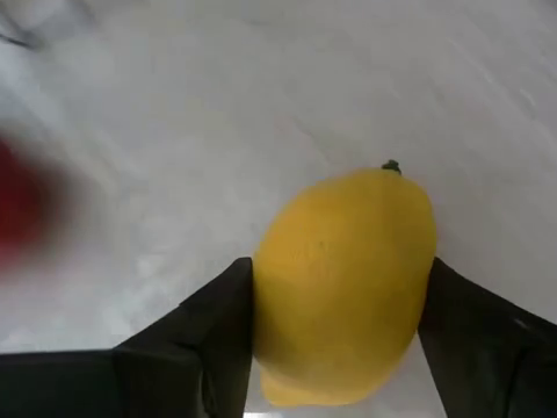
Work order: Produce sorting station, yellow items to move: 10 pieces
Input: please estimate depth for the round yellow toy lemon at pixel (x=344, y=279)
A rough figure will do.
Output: 3 inches
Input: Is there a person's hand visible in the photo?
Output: No, there isn't.
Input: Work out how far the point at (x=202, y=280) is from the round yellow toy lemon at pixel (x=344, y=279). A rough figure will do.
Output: 3 inches
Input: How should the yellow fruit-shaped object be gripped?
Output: Gently, by its opposite sides.
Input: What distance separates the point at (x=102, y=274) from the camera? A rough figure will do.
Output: 6 inches
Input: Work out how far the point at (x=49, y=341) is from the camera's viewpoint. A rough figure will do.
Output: 6 inches
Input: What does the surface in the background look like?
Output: It is a pale, whitish-grey surface.
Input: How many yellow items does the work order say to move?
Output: 10 pieces
